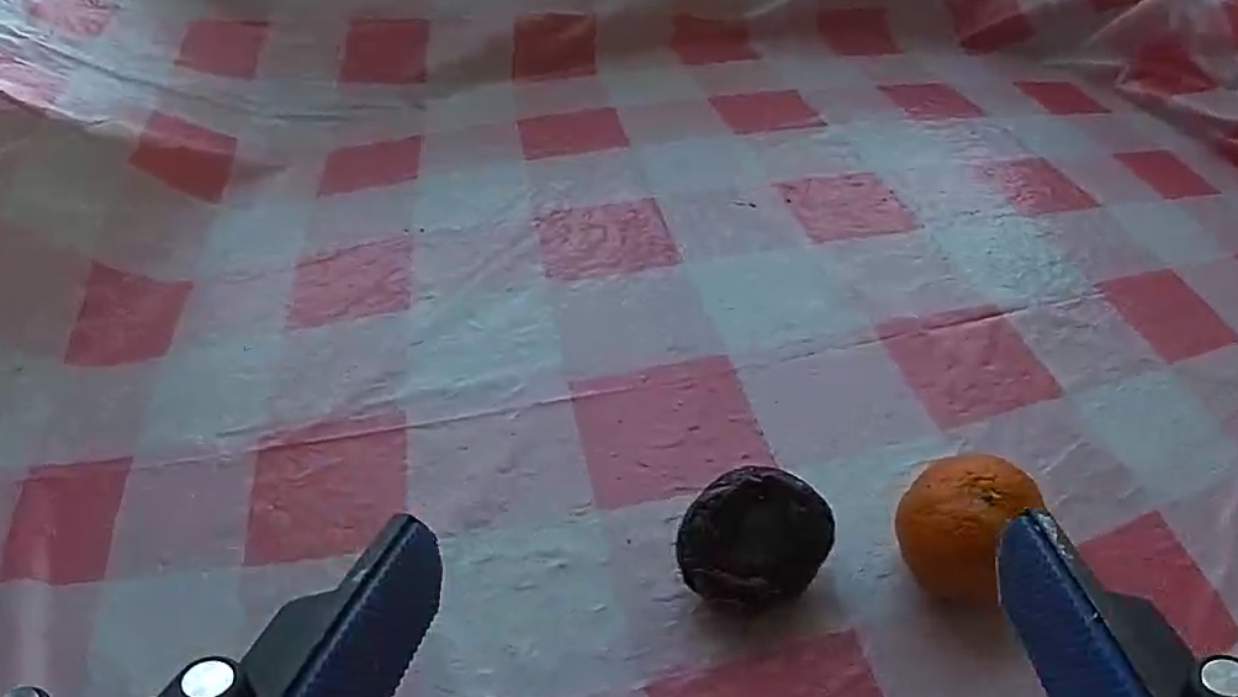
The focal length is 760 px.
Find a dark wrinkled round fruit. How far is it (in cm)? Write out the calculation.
Location: (756, 533)
Endpoints: (722, 603), (787, 473)
Size in the image = sqrt((787 - 722)**2 + (603 - 473)**2) = 145 px
Real size ~ 3.8 cm
Distance = focal length * real size / size in the image = 760 * 3.8 / 145 = 19.9 cm
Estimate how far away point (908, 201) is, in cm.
36.0
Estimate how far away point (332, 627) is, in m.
0.08
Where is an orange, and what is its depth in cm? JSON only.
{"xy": [955, 511], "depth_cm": 18.3}
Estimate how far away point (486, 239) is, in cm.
32.3
